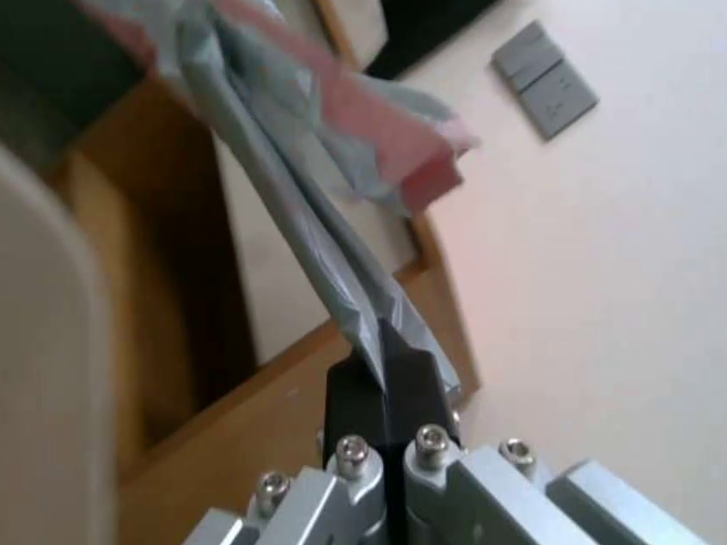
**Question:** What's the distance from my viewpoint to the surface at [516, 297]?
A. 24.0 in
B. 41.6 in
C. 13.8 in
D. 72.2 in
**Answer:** A.

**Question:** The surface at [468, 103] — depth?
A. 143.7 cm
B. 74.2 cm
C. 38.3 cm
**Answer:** B.

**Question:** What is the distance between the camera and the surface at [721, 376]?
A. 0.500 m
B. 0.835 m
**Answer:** A.

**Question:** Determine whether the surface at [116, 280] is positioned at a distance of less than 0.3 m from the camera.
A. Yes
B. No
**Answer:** B.

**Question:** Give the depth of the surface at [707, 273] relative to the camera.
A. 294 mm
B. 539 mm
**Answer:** B.

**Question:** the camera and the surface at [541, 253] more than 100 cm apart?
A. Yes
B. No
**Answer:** B.

